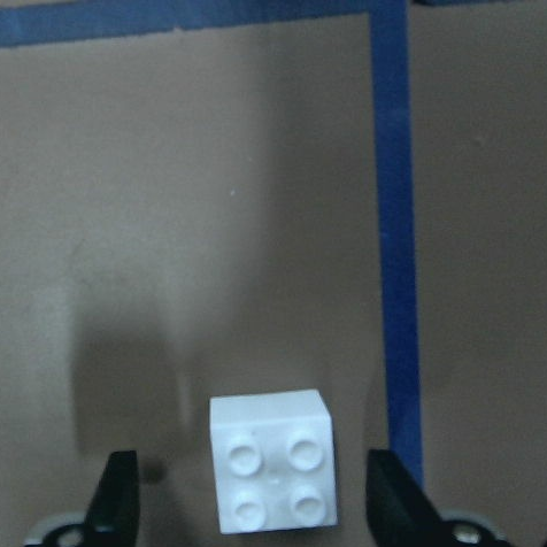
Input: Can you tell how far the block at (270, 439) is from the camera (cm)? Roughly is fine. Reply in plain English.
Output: The camera is separated from the block at (270, 439) by 15 cm.
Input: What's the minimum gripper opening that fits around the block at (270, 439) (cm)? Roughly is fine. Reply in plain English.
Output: To fit around the block at (270, 439), the fingers should spread 3 cm.
